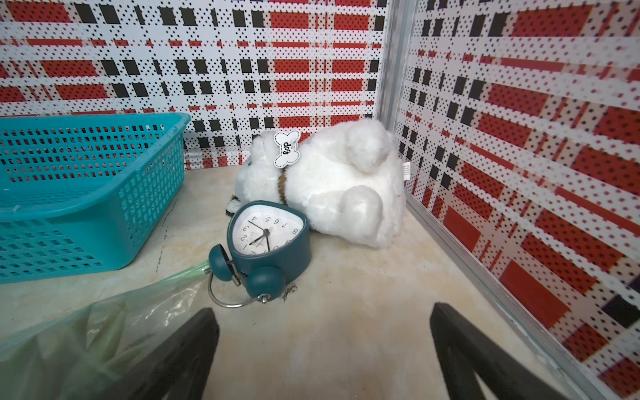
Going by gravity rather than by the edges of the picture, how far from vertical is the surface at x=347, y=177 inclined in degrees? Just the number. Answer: 51
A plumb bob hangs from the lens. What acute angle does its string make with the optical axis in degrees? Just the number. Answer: 55
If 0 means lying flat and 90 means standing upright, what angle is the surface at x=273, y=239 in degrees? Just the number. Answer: 11
